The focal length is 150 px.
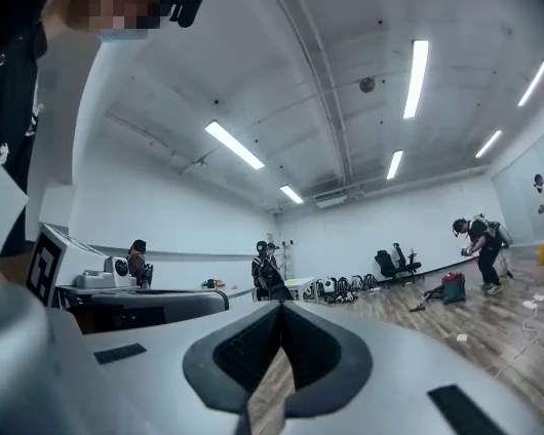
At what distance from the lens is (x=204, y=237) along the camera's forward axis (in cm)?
311.2

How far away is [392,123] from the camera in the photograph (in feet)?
8.639

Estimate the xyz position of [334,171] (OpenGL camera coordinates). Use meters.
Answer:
(1.798, 1.347, -4.194)

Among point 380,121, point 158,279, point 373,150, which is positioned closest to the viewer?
point 158,279

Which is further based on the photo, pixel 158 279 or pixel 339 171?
pixel 339 171

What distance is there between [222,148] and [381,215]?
196.57 inches

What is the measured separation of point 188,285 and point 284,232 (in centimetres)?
404.3

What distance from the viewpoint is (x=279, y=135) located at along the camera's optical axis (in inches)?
112.41

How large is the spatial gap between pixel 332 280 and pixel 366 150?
157.75 inches

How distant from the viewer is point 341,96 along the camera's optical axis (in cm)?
217.3

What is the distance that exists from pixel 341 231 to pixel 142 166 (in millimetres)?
5522

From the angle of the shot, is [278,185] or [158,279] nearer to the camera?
[158,279]

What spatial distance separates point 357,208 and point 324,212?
1160 mm

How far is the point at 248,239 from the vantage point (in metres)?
4.402

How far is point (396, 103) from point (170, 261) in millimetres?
5273

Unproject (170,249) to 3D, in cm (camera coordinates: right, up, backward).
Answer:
(-177.8, -55.2, -241.1)

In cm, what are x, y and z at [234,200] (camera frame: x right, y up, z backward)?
(-103.3, 47.0, -417.7)

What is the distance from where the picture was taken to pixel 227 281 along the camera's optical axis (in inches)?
133.62

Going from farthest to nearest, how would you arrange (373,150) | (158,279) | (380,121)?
(373,150)
(380,121)
(158,279)

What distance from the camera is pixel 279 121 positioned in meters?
2.534

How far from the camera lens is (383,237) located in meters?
4.211

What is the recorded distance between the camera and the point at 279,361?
138.9 cm

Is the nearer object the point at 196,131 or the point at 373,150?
the point at 196,131
